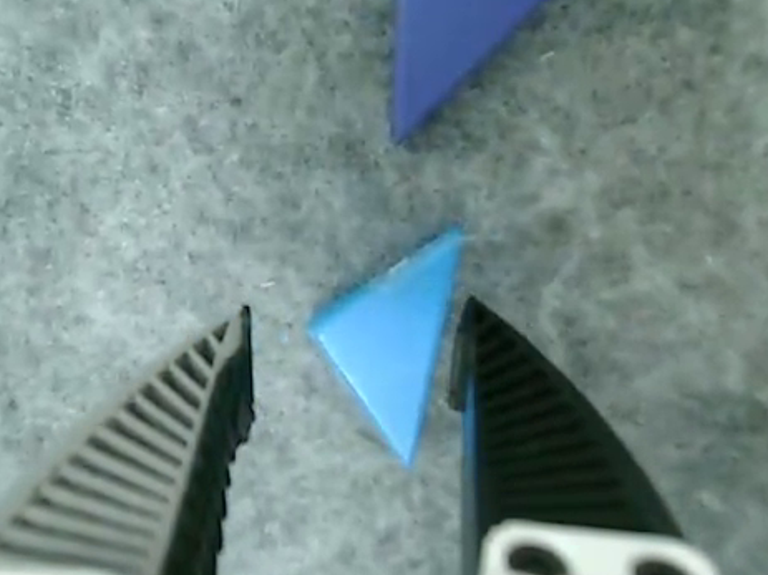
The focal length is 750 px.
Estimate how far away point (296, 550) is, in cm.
16.0
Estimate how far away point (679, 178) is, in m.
0.143
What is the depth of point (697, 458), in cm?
15.4
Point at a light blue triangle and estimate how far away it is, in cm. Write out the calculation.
Pixel: (380, 333)
Edge pixels: (312, 319), (438, 348)
Span in pixels = √((438 − 312)² + (348 − 319)²) = 129 px
Physical span ≈ 2.5 cm
Distance = focal length × physical span / span in pixels = 750 × 2.5 / 129 = 14.5 cm
